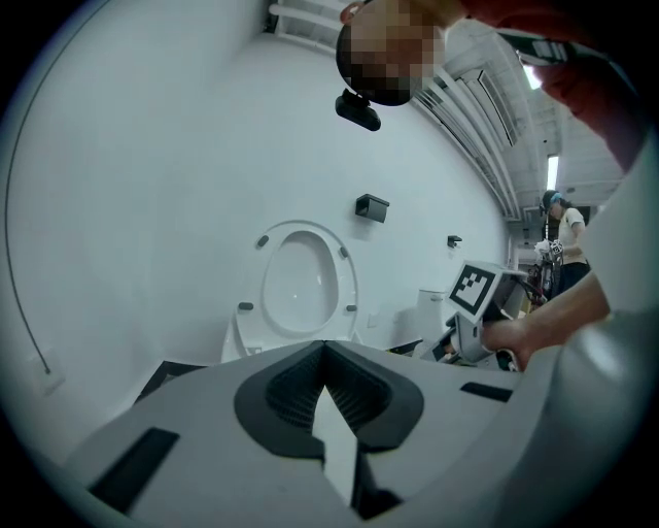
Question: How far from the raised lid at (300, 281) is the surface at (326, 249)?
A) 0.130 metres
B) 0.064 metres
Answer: A

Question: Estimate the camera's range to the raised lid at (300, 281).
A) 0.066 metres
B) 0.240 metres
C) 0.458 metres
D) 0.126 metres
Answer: C

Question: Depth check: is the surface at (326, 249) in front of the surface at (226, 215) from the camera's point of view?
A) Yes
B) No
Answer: A

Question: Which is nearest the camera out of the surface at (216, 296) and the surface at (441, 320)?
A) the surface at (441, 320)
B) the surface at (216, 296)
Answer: B

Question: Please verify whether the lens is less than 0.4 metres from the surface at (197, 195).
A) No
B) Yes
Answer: A

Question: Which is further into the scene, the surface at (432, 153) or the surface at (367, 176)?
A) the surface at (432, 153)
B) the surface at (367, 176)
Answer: A

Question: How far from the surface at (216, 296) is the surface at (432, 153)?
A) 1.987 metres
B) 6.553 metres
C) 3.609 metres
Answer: A

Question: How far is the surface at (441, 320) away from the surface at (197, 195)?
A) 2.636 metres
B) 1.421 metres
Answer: B

